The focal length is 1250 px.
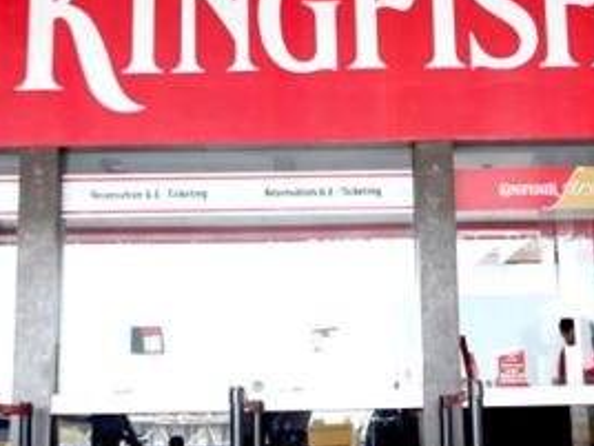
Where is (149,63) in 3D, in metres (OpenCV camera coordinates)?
(-0.77, -0.83, 6.46)

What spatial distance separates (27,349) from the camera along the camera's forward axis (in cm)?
616

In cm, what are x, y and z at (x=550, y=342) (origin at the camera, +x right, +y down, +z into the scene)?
(127, 60, 659)

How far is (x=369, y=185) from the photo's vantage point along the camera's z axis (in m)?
6.59

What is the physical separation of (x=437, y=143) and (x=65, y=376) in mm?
2245

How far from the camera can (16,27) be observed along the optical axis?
6434mm

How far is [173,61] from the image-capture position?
21.2 ft

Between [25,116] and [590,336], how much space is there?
3.11 m

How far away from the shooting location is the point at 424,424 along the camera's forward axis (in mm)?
6296

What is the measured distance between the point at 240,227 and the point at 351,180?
0.63 m

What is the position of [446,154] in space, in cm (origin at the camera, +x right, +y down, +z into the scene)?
(76, -36, 653)

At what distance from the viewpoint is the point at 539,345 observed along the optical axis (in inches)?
259

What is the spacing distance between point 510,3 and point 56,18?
240 cm

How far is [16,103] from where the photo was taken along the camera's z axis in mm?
6348

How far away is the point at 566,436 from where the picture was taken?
6465 millimetres

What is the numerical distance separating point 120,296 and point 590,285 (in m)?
2.41

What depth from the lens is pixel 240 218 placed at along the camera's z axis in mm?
6530

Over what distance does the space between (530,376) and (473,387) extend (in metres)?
1.75
